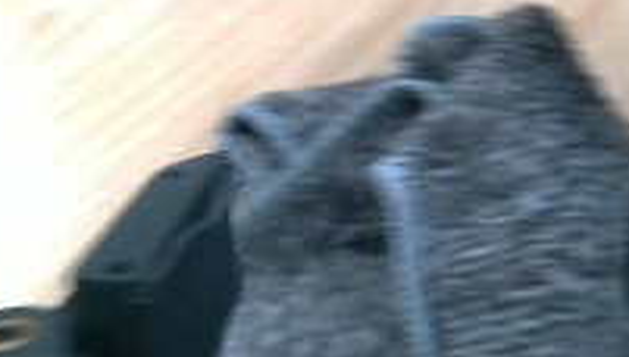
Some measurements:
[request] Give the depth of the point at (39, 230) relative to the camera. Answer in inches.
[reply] About 7.9 inches from the camera.
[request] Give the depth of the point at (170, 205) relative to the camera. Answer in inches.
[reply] About 3.4 inches from the camera.
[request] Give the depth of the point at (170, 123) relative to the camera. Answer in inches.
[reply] About 9.0 inches from the camera.
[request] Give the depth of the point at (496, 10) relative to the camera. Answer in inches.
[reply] About 10.6 inches from the camera.
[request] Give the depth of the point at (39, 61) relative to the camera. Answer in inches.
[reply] About 10.0 inches from the camera.
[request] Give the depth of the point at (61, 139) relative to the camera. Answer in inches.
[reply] About 8.9 inches from the camera.
